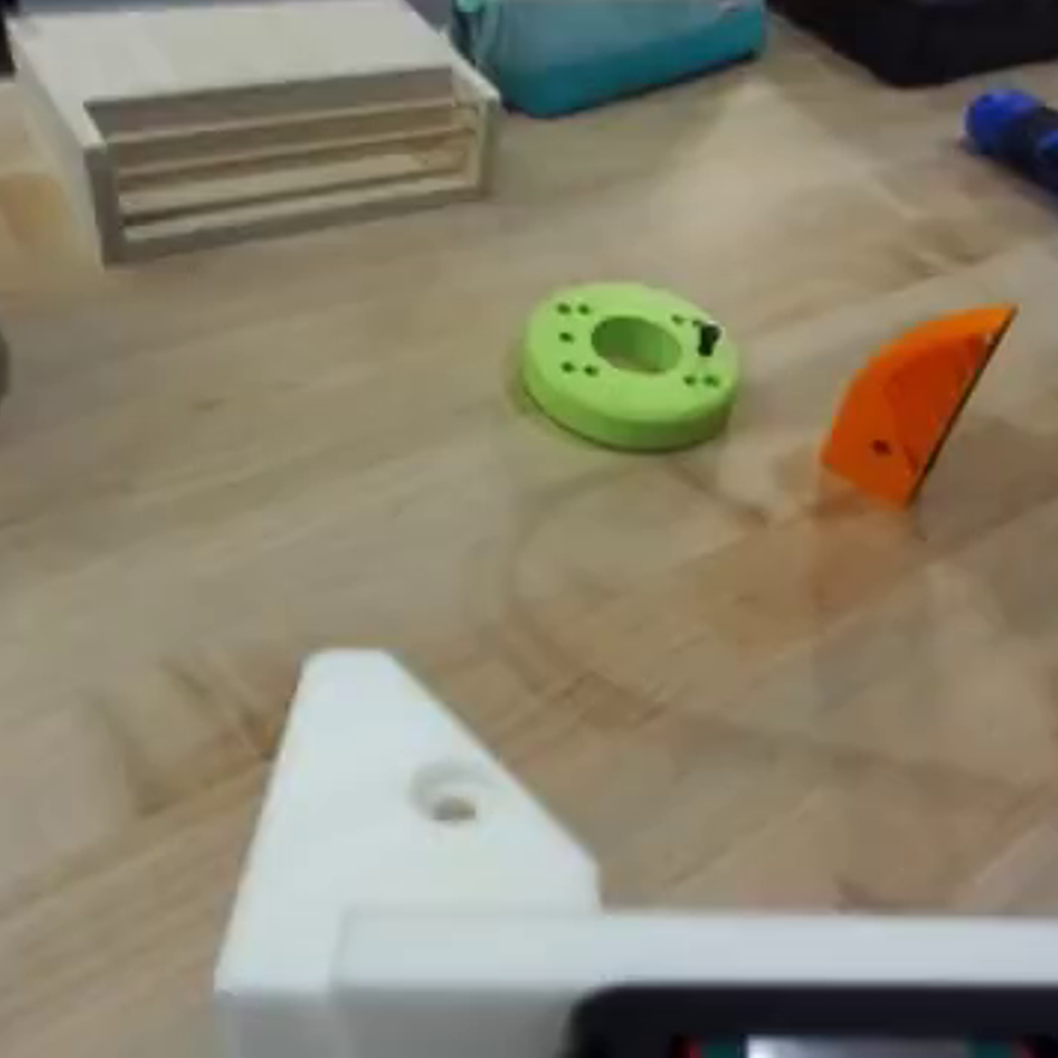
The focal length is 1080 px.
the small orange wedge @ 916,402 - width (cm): 3.7
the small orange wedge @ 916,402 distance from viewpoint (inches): 15.6
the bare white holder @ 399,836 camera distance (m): 0.104
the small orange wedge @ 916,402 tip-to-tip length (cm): 7.7
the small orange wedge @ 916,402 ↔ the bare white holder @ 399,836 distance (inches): 13.1
